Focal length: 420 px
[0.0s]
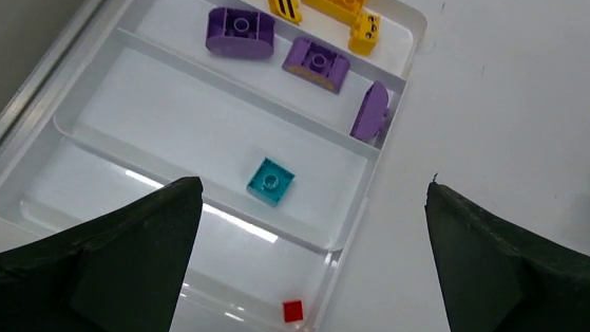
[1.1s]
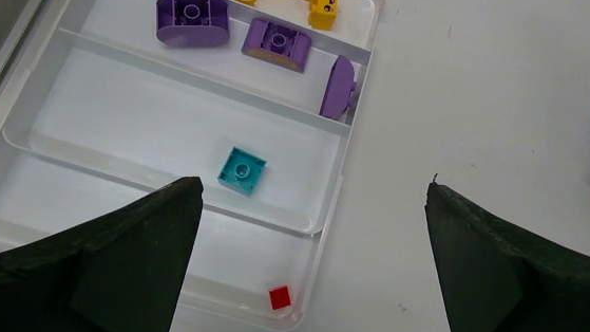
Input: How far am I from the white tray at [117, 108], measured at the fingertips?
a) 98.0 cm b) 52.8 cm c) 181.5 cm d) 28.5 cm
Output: d
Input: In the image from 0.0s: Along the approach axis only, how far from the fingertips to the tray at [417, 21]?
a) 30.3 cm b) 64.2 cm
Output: a
